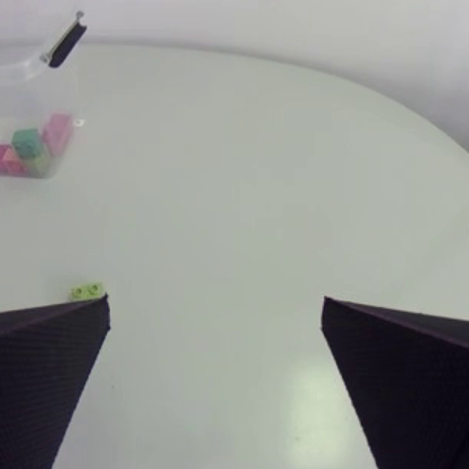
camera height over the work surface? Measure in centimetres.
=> 32.1 cm
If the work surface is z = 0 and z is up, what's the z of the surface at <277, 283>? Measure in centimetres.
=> 0.0 cm
